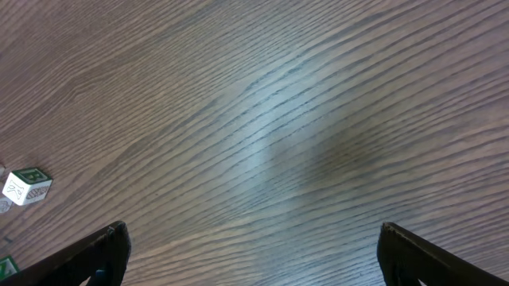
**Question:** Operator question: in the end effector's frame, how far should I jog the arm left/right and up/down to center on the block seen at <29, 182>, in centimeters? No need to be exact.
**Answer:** 26 left, then 9 down

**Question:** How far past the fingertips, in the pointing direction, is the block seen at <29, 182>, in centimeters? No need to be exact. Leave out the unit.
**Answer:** 17

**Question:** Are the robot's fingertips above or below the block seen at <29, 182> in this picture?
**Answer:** below

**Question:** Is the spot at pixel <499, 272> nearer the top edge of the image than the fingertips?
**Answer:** no

